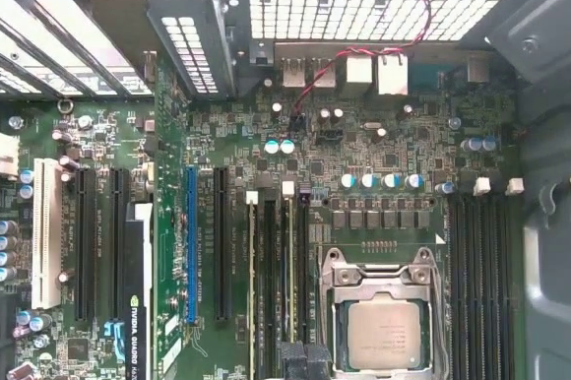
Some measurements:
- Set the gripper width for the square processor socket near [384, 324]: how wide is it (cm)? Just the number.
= 4.4
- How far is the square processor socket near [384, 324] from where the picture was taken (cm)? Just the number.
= 23.1
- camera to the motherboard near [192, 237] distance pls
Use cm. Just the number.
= 23.0
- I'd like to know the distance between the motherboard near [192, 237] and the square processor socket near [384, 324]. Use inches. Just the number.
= 4.9
